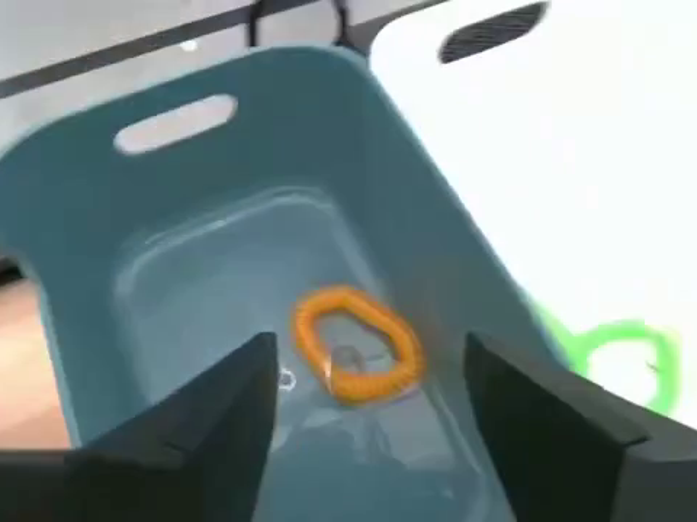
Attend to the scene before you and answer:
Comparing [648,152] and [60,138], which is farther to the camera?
[648,152]

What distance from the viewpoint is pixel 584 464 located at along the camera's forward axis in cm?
6.5

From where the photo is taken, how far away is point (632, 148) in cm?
23.9

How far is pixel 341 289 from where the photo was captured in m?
0.21

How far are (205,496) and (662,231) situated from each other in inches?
9.62

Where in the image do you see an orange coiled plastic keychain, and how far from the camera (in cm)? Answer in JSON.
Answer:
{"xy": [355, 344], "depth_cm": 20.2}

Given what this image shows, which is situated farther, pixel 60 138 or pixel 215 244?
pixel 215 244

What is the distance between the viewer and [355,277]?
0.704 ft

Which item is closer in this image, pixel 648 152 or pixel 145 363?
pixel 145 363

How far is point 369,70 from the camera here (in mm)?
166

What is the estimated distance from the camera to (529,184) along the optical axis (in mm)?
240

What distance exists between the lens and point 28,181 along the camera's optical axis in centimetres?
15.0

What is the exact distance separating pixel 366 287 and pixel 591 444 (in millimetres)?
152

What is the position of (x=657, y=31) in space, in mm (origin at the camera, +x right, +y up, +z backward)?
(129, 97, -205)

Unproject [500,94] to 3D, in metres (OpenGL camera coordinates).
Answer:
(0.076, 0.083, -0.241)

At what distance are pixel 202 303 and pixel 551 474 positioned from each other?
163 mm

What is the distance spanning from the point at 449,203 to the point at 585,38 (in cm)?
13.3

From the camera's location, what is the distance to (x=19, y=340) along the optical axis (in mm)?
197
